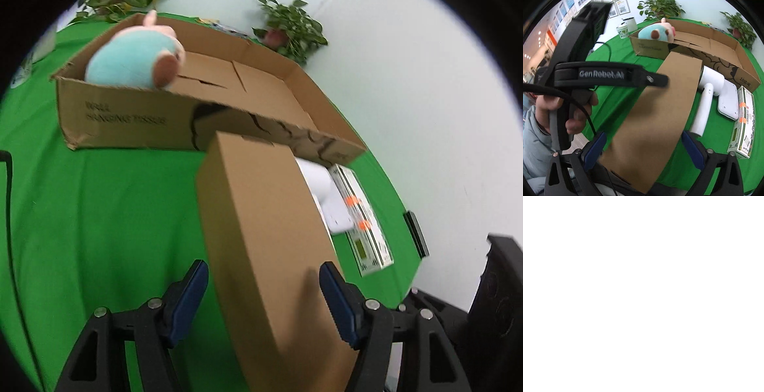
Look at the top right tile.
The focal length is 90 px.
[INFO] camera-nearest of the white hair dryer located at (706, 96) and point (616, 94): the white hair dryer located at (706, 96)
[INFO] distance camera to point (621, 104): 8.4 in
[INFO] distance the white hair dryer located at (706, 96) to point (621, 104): 7.3 in
